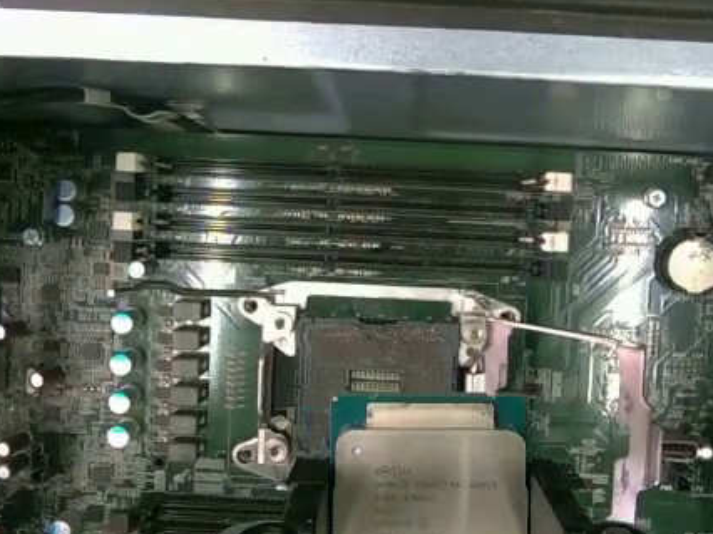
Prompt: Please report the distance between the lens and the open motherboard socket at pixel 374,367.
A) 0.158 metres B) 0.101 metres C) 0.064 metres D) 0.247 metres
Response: D) 0.247 metres

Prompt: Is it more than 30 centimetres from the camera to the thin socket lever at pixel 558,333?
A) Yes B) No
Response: B) No

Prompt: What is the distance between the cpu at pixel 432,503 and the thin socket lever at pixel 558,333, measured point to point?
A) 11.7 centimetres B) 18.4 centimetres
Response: A) 11.7 centimetres

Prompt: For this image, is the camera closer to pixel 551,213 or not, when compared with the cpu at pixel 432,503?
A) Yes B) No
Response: B) No

